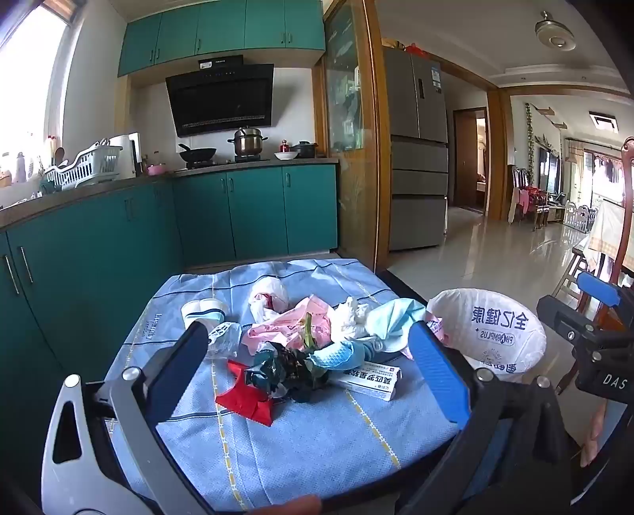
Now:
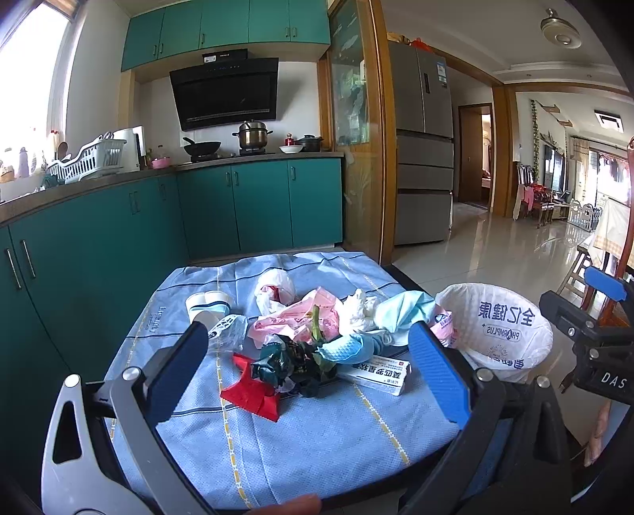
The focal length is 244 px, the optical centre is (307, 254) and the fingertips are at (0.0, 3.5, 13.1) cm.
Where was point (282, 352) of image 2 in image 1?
[274, 359]
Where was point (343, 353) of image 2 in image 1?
[334, 359]
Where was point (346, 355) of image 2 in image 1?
[337, 361]
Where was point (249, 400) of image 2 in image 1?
[243, 405]
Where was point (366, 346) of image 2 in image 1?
[357, 353]
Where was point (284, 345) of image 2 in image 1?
[276, 352]
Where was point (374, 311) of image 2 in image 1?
[365, 319]
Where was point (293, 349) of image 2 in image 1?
[285, 356]
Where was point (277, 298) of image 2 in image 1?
[270, 305]
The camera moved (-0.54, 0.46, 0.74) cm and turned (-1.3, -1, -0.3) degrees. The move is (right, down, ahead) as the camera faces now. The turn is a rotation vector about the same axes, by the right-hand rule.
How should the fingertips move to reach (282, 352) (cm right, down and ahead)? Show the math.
In image 1: (274, 359)
Lens distortion: small
With the camera's turn undone = (274, 359) rotated by (1.3, 1, 0.3) degrees = (278, 352)
Parallax in x = 278 - 282 = -4 px, too small to triangulate
Depth ≈ 22.8 cm
Right of the camera ≈ -2.5 cm
Down from the camera ≈ 9.7 cm
From the fingertips = (right, down, depth) - fingertips = (-2.5, 9.7, 22.8) - (0.0, 3.5, 13.1) = (-2.5, 6.2, 9.7) cm
Between the fingers? no
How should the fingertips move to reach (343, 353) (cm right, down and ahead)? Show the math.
In image 1: (334, 359)
Lens distortion: small
With the camera's turn undone = (334, 359) rotated by (1.3, 1, 0.3) degrees = (338, 353)
Parallax in x = 338 - 343 = -5 px, too small to triangulate
Depth ≈ 24.6 cm
Right of the camera ≈ 3.9 cm
Down from the camera ≈ 10.6 cm
From the fingertips = (right, down, depth) - fingertips = (3.9, 10.6, 24.6) - (0.0, 3.5, 13.1) = (3.9, 7.1, 11.5) cm
Between the fingers? no
